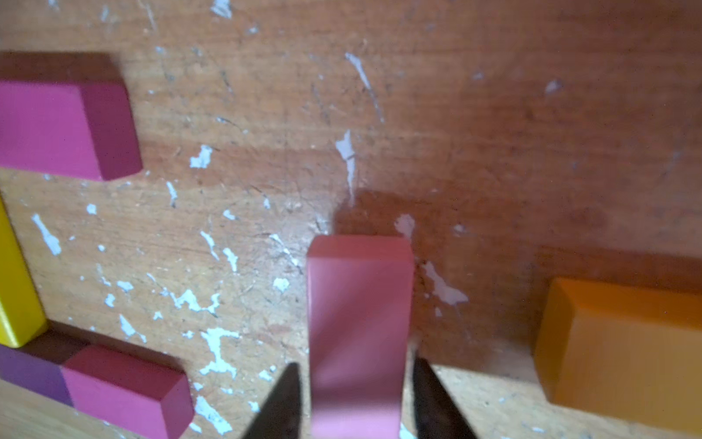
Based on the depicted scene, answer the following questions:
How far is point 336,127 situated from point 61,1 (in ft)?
0.343

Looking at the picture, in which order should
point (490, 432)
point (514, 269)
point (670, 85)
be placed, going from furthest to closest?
1. point (490, 432)
2. point (514, 269)
3. point (670, 85)

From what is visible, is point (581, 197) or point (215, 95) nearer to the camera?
point (581, 197)

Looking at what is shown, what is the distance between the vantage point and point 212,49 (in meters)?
0.091

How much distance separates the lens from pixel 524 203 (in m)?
0.080

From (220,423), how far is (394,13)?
0.187 m

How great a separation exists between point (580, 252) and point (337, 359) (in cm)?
7.3

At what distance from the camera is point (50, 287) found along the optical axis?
15.7 cm

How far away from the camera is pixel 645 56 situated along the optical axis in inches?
2.48

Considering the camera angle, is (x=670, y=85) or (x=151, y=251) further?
(x=151, y=251)

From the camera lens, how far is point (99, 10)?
97 mm

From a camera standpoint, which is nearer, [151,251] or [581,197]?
[581,197]

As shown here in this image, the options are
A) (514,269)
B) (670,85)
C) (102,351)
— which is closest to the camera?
(670,85)

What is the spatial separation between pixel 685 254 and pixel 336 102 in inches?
3.90

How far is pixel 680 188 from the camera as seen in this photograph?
0.225 ft

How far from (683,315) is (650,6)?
6.6 cm

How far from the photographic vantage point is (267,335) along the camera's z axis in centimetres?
12.6

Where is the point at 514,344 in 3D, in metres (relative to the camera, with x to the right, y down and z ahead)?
(0.053, 0.038, 0.095)

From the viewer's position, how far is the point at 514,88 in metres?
0.072

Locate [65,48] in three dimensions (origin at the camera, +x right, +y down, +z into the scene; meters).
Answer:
(-0.103, -0.057, 0.107)

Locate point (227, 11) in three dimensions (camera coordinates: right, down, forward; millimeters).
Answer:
(-36, -57, 86)

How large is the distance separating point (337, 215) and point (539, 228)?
0.195 ft

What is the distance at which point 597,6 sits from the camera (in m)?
0.063
